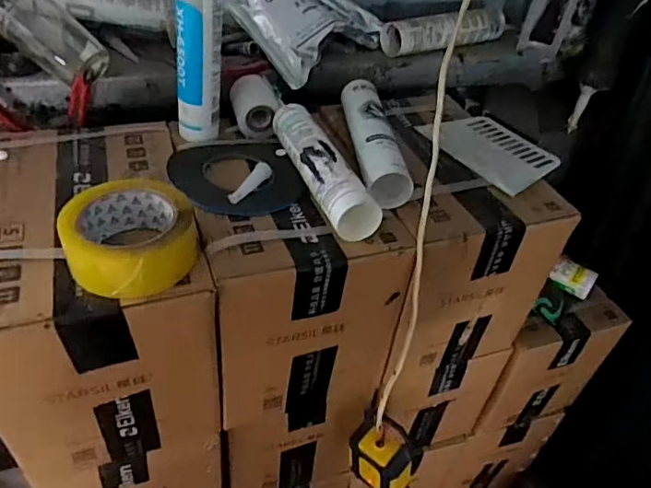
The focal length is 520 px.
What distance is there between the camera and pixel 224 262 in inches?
18.99

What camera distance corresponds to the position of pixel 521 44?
2.452 ft

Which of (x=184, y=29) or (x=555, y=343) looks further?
(x=555, y=343)

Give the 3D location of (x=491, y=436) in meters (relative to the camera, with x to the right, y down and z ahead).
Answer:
(0.301, 0.352, 0.943)

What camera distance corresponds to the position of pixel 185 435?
1.957 ft

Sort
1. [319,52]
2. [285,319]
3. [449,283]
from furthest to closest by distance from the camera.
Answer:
1. [319,52]
2. [449,283]
3. [285,319]

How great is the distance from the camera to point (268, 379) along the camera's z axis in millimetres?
602

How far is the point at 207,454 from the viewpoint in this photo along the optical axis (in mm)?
640

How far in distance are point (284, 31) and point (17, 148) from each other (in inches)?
14.35

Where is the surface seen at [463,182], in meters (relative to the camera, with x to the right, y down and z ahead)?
(0.165, -0.073, 0.620)

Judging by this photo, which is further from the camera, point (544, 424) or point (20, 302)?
point (544, 424)

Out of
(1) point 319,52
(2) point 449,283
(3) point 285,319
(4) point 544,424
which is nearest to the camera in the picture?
(3) point 285,319

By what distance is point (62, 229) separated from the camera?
42.7 centimetres

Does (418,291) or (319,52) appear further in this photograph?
(319,52)

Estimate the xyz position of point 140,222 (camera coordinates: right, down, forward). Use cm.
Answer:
(-17.9, -2.1, 50.1)

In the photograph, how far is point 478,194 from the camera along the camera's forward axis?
60.5cm

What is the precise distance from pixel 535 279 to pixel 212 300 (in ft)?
1.31

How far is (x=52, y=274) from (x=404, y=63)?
0.56 metres

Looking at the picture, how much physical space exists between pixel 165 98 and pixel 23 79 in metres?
0.17

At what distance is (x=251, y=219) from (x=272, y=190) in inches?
2.49

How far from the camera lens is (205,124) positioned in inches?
24.79

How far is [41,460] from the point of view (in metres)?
0.53

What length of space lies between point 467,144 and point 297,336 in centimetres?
34.0
